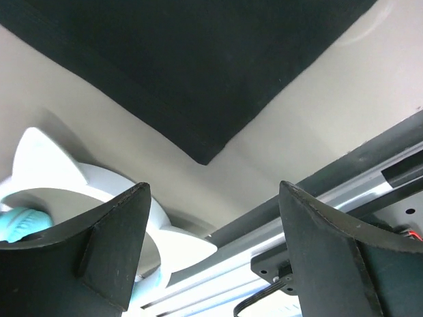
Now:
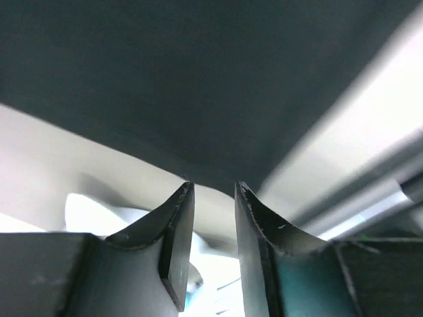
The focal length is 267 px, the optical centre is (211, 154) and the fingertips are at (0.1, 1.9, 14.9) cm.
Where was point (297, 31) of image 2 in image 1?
out of view
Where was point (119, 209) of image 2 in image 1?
[81, 164]
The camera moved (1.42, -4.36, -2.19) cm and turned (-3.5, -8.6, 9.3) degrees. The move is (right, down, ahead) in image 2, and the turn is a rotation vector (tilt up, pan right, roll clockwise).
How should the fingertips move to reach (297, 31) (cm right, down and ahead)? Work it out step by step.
In image 1: out of view, so can't triangulate
Estimated depth ≈ 13.0 cm
Right of the camera = (x - centre x) × depth / focal length = (297 - 211) × 13.0 / 267 = 4.2 cm
Down from the camera = (y - centre y) × depth / focal length = (31 - 154) × 13.0 / 267 = -6.0 cm
Offset = (right, down, depth) - fingertips = (4.2, -6.0, 13.0) - (0.1, 1.9, 14.9) = (4.1, -7.9, -1.9) cm
Is that point where the fingertips would close? no
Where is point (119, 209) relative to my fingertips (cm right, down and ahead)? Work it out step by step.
In image 1: (81, 164)
Lens distortion: small
Corrected for the turn = (81, 164) rotated by (3.5, 8.6, -9.3) degrees = (129, 164)
Shift in y = 164 - 209 = -45 px
Pixels from centre = 164 - 154 = 10 px
Depth = (focal length × move down - pixels from centre × move ahead) / shift = (267 × (-4.36) - 10 × (-2.19)) / (-45) = (-1164.12 - (-21.9)) / (-45) = -1142.22 / (-45) = 25.4 cm
Right of the camera = (x - centre x) × depth / focal length = (119 - 211) × 25.4 / 267 = -8.8 cm
Down from the camera = (y - centre y) × depth / focal length = (209 - 154) × 25.4 / 267 = 5.2 cm
Offset = (right, down, depth) - fingertips = (-8.8, 5.2, 25.4) - (0.1, 1.9, 14.9) = (-8.9, 3.3, 10.5) cm
Is that point where the fingertips would close? no
